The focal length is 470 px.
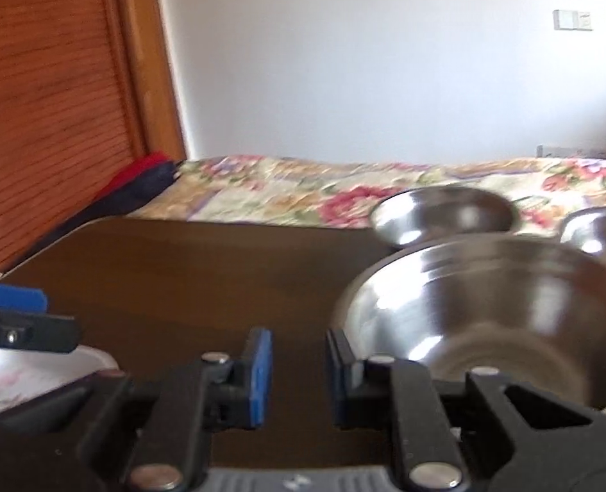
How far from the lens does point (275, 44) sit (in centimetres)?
208.4

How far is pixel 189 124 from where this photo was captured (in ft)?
8.018

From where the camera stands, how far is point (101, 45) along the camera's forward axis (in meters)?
1.195

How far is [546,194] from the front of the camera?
1094 millimetres

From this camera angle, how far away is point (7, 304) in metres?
0.217

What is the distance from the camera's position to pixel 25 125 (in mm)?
992

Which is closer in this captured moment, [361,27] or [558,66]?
[558,66]

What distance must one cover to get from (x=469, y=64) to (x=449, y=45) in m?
0.116

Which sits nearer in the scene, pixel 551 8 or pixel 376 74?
pixel 551 8

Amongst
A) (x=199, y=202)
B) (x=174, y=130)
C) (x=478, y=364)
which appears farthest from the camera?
(x=174, y=130)

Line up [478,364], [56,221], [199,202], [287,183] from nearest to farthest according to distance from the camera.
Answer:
[478,364] → [56,221] → [199,202] → [287,183]

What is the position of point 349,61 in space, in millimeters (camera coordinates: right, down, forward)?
(207, -824, 2003)

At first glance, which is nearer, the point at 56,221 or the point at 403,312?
the point at 403,312

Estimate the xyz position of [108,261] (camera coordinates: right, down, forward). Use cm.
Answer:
(-20.5, 1.8, 47.4)

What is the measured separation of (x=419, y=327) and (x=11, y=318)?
0.227 meters

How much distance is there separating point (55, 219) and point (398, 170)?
3.203 ft

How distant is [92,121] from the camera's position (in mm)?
1206

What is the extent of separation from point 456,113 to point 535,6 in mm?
602

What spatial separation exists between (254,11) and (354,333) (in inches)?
84.76

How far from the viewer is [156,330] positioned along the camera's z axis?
1.144 feet

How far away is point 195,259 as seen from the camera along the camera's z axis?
45.2 cm

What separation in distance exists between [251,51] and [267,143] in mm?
471

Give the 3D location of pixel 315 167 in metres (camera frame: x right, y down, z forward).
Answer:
(0.040, -0.245, 1.470)
